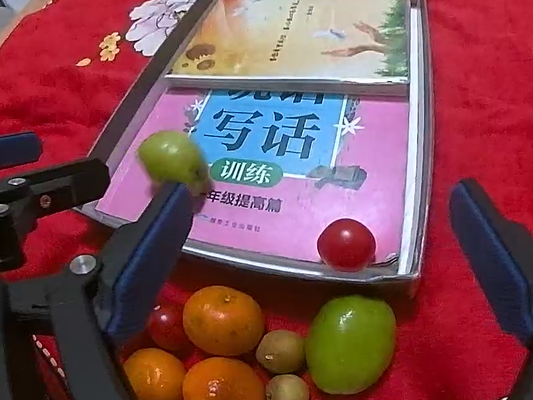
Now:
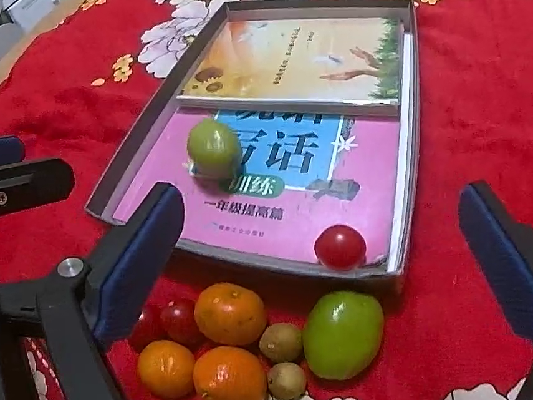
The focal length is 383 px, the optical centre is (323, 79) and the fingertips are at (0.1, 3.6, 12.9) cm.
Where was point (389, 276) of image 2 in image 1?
[402, 278]
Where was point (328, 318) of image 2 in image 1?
[334, 326]
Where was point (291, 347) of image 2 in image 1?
[292, 357]
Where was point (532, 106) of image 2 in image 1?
out of view
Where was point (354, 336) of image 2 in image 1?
[363, 346]
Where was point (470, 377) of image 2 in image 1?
[491, 389]
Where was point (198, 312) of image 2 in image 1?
[186, 320]
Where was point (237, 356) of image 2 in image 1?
[231, 367]
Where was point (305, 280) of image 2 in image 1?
[308, 283]
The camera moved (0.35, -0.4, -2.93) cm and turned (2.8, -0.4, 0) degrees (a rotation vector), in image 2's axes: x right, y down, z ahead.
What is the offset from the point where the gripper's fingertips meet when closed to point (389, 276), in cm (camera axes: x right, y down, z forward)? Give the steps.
Match in image 1: (402, 278)
Lens distortion: noticeable, but triangulation still works here
With the camera's turn undone = (402, 278) rotated by (-2.8, 0.4, 0) degrees = (407, 303)
Disparity in y = 303 - 276 = 27 px
Pixels from centre = 303 - 79 = 224 px
Depth = (focal length * move down - pixels from centre * move ahead) / disparity = (383 * (-0.4) - 224 * (-2.93)) / 27 = (-153.2 - (-656.32)) / 27 = 503.12 / 27 = 18.6 cm
Right of the camera: about 3.5 cm
Down from the camera: about 10.6 cm
Offset = (right, down, depth) - fingertips = (3.5, 10.6, 18.6) - (0.1, 3.6, 12.9) = (3.4, 7.0, 5.7) cm
Would closing now pinch that exact spot? no
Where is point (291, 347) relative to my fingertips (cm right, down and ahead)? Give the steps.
Match in image 1: (292, 357)
Lens distortion: too large to triangulate
Depth by eye: about 17.5 cm
Right of the camera: about -1.8 cm
Down from the camera: about 14.9 cm
Offset = (right, down, depth) - fingertips = (-1.8, 14.9, 17.5) - (0.1, 3.6, 12.9) = (-1.9, 11.3, 4.6) cm
Would closing now pinch that exact spot? no
